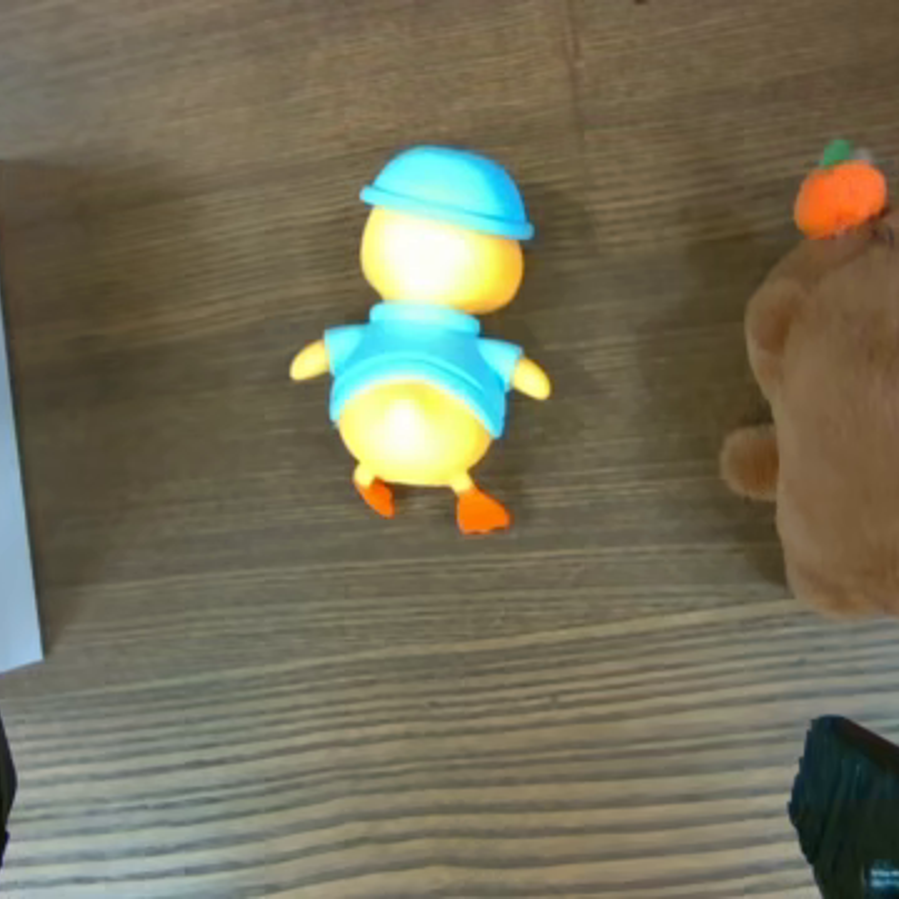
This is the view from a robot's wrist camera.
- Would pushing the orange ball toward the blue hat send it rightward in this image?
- No.
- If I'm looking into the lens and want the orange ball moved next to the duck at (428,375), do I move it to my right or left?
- Right.
